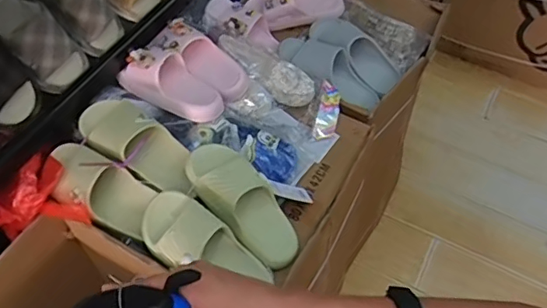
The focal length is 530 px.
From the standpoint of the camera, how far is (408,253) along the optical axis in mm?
1714

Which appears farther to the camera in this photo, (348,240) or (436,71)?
(436,71)

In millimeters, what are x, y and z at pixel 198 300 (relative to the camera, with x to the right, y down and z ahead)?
(-62, 123, 454)

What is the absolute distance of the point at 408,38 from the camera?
48.47 inches

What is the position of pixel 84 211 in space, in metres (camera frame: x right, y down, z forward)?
(-0.282, 0.085, 0.810)

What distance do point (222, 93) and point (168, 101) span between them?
0.117 metres

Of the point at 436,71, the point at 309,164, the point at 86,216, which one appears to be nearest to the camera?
the point at 86,216

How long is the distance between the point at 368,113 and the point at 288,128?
168 millimetres

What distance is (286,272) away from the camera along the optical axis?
870 millimetres

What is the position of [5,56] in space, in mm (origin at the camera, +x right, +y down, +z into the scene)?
(-414, -152, 836)

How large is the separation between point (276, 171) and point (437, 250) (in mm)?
951

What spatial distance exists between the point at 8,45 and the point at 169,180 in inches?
12.95

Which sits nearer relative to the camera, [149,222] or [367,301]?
[367,301]

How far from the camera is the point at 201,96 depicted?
980 millimetres

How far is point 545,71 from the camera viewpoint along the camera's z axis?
80.86 inches

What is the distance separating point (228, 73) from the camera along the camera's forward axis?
1.042m

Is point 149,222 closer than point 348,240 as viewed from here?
Yes

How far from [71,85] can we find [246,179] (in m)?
0.348

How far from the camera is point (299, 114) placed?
3.438 feet

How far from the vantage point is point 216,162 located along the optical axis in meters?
0.862

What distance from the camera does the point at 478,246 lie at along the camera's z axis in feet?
5.597

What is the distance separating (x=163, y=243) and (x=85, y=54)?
1.225 ft

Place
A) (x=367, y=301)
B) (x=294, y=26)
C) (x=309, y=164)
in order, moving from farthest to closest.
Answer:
1. (x=294, y=26)
2. (x=309, y=164)
3. (x=367, y=301)
